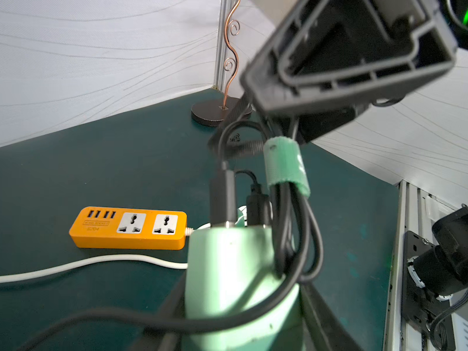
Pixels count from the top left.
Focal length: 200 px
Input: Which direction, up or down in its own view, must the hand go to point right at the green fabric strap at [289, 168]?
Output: up
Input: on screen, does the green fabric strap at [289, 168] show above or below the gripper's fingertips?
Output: above
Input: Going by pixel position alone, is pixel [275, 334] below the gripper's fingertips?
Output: yes
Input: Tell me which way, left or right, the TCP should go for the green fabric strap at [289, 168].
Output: right
